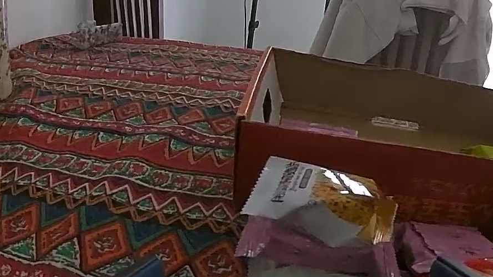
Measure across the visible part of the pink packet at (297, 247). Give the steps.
Physical size ≈ 8.9 cm
Edges: (241, 237), (398, 267)
Size in pixels = √((398 − 241)² + (267 − 237)²) = 160 px
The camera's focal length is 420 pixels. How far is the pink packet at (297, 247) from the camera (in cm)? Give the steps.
Distance from the camera = focal length × physical size ÷ size in pixels = 420 × 8.9 ÷ 160 = 23.4 cm
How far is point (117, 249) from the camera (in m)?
0.237
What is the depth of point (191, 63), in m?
0.608
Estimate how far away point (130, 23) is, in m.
0.964
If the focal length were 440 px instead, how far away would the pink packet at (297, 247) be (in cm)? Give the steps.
Distance from the camera = focal length × physical size ÷ size in pixels = 440 × 8.9 ÷ 160 = 24.5 cm
